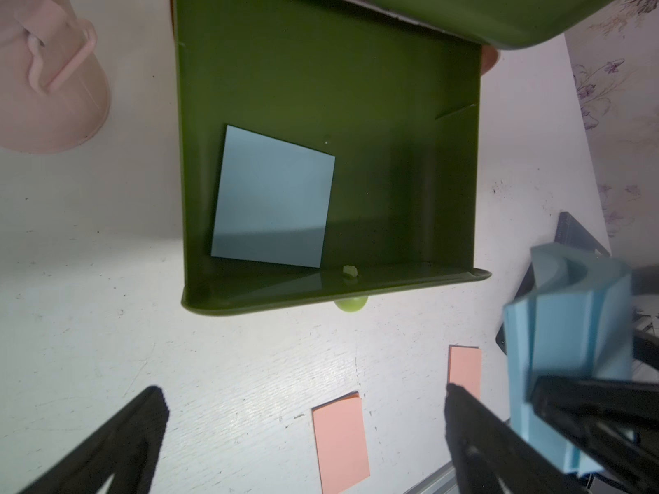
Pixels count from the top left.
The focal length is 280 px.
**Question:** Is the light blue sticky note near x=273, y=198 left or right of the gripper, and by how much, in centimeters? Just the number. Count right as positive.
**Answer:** -2.5

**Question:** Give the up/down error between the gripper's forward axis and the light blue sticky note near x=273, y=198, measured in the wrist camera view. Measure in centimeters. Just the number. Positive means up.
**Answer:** 3.0

